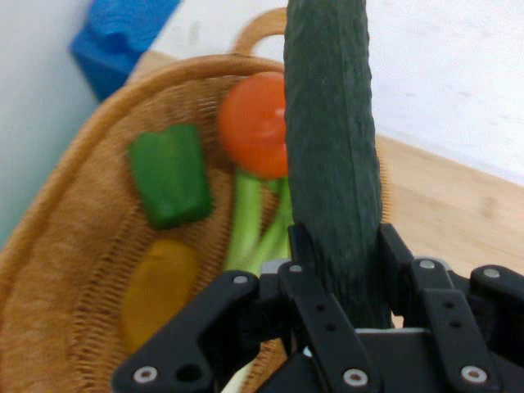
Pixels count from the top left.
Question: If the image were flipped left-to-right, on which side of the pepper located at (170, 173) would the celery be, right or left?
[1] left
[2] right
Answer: [1]

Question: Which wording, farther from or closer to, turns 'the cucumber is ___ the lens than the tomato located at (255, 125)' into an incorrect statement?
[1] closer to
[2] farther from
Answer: [2]

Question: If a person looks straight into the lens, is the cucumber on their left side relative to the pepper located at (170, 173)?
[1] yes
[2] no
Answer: [1]

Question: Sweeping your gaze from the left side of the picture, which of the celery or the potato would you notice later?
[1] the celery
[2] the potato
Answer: [1]

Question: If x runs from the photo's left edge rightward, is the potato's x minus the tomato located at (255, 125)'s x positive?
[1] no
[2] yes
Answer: [1]

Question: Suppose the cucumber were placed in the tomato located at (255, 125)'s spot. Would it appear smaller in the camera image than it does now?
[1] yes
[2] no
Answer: [1]

